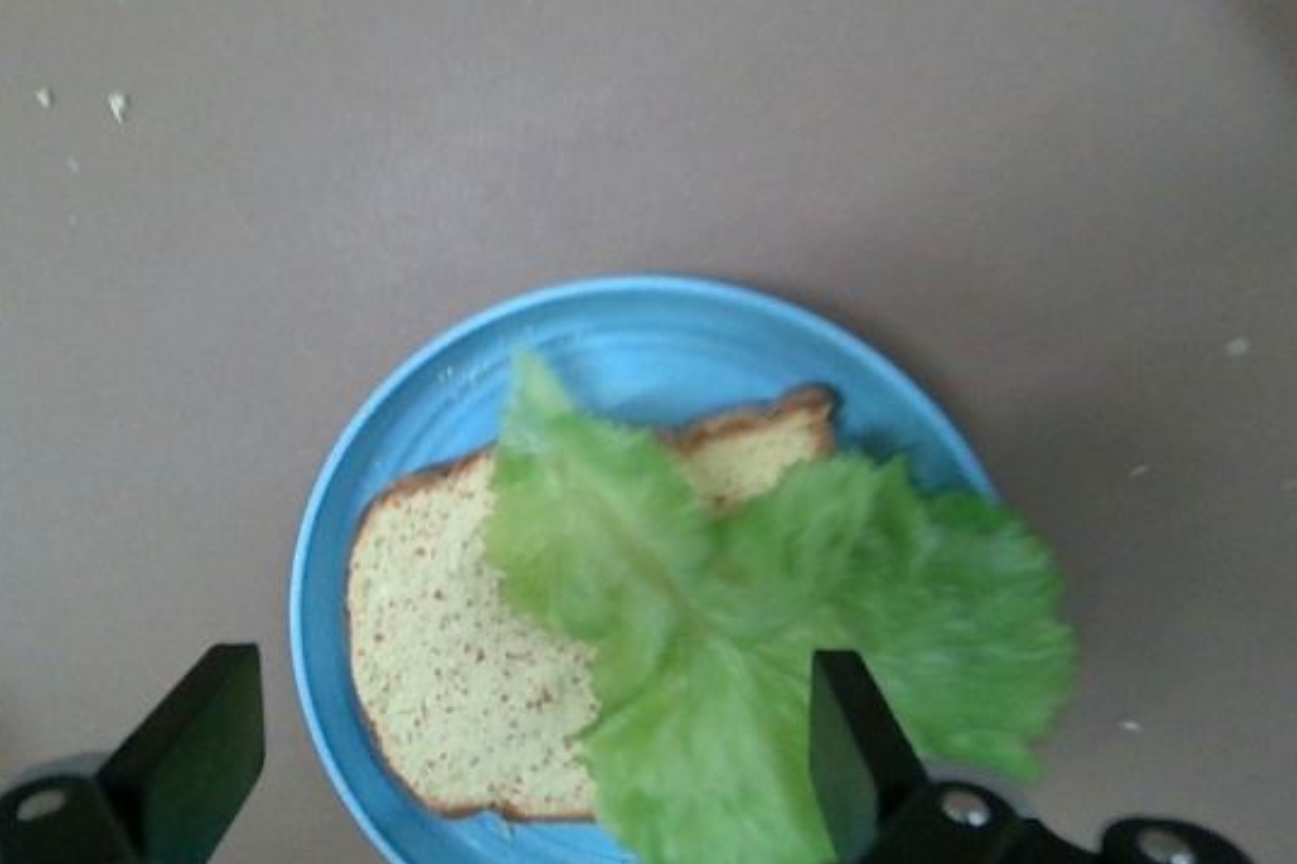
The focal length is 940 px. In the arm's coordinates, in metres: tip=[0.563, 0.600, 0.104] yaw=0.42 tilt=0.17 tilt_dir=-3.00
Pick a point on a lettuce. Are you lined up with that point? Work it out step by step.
Lettuce: pixel (702, 611)
Going straight down, the gripper lands at: (610, 549)
Error right in the image: about 0.023 m
Error up in the image: about -0.015 m
Image right, in the arm's axes = (cos(yaw), sin(yaw)) = (cos(0.42), sin(0.42)) = (0.913, 0.408)
Image up, in the arm's axes = (-sin(yaw), cos(yaw)) = (-0.408, 0.913)
Move = error right * image right + error up * image up = 0.023 * (0.913, 0.408) + (-0.015) * (-0.408, 0.913) = (0.027, -0.004) m
New position = tip + move = (0.563, 0.600) + (0.027, -0.004) = (0.590, 0.596) m
Distance to move = sqrt(0.027^2 + (-0.004)^2) = 0.027 m
Lined up (within 0.02 m)? 0.027 >= 0.02, so no
